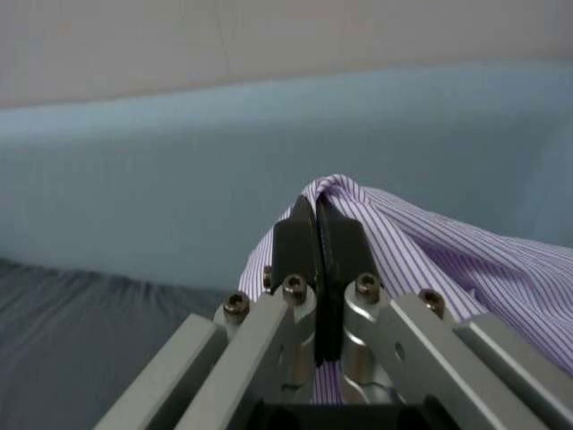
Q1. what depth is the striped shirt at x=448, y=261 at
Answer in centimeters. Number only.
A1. 15.6

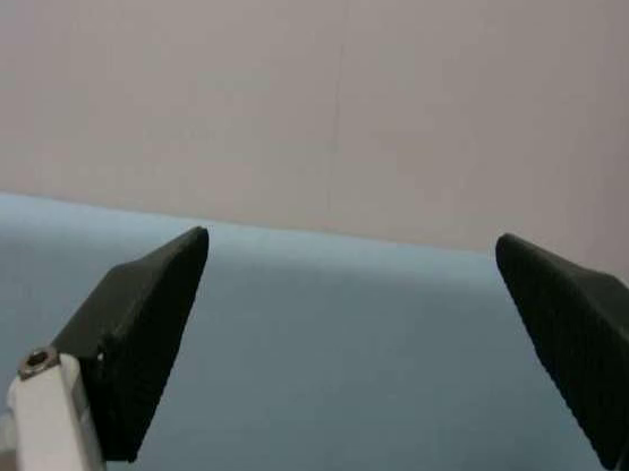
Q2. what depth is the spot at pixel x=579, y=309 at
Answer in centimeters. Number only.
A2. 8.7

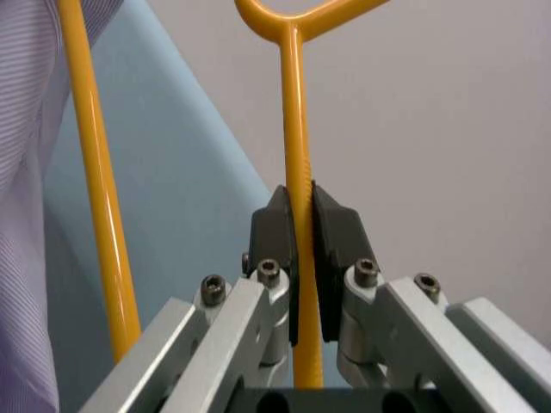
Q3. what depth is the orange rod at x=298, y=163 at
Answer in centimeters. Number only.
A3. 13.2

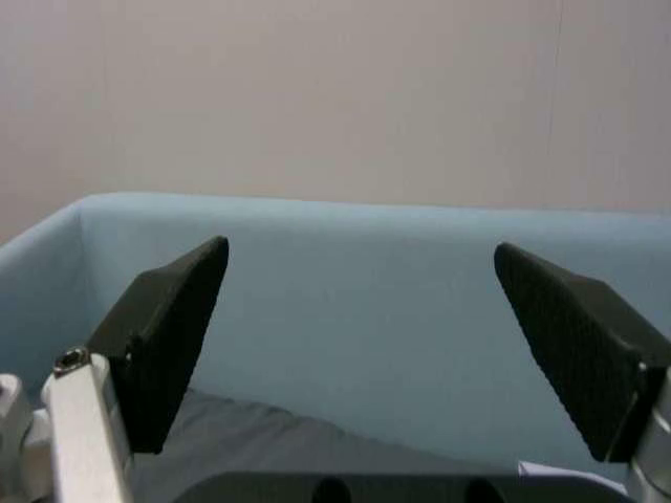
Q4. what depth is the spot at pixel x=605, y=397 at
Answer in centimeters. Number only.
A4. 7.9

